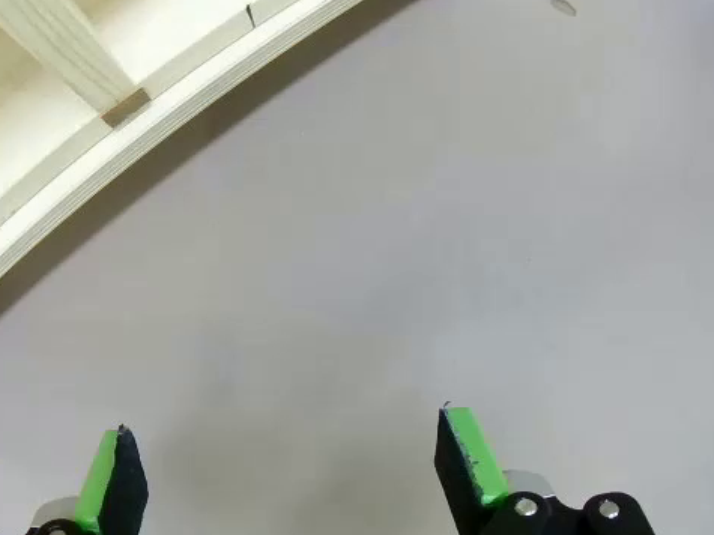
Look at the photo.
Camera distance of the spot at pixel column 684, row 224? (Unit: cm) 24.6cm, roughly.
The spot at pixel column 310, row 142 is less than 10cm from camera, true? no
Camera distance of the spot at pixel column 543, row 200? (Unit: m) 0.247m from the camera.
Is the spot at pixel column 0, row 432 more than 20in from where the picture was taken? no
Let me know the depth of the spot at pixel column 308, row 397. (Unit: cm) Somewhere near 23.5cm.
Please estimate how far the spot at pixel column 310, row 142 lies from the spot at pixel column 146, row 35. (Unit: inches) Around 3.6in.
